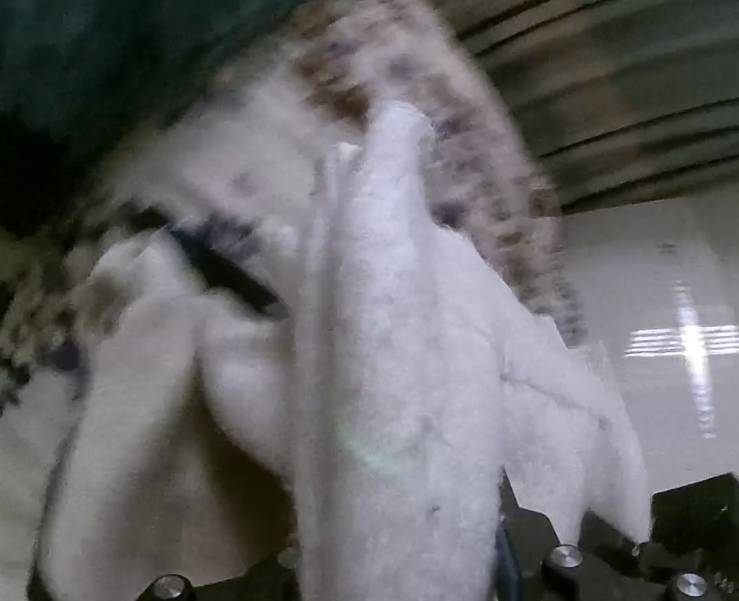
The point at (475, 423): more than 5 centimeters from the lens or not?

yes

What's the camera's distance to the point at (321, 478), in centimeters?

Around 8.5 centimeters.

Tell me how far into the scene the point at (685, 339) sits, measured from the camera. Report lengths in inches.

Estimated at 32.6 inches.

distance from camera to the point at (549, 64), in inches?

Estimated at 32.1 inches.

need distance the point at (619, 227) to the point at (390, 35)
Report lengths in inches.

About 38.9 inches apart.

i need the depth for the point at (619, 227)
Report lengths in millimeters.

About 1106 millimeters from the camera.

